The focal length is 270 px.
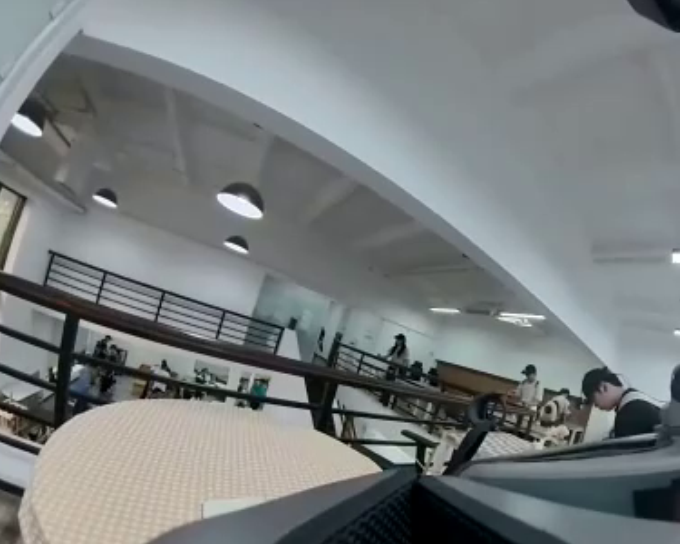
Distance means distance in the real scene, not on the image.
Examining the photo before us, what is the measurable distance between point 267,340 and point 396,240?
4.380 meters

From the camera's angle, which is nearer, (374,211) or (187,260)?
(374,211)

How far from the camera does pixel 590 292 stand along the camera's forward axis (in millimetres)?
3130

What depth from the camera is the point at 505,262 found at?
214.0 centimetres

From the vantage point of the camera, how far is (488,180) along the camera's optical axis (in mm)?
2186

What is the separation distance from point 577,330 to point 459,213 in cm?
273.6

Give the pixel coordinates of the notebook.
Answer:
(234, 505)

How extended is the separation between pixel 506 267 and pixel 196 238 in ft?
21.945

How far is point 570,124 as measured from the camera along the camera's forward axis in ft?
6.632

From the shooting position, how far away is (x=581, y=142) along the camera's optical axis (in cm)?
208.4

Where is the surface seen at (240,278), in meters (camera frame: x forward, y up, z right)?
(7.410, -0.112, -2.620)

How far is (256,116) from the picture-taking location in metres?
1.555

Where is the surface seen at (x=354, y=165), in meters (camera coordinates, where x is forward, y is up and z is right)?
(1.711, 0.653, 0.071)

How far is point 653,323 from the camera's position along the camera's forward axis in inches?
125.16

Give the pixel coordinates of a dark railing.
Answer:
[167, 341]

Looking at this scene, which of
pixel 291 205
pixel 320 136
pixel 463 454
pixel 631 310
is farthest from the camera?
pixel 291 205

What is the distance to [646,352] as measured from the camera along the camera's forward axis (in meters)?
3.162

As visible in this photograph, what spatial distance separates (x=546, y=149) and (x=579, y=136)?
15.06 inches

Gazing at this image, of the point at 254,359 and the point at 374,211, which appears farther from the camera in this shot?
the point at 374,211
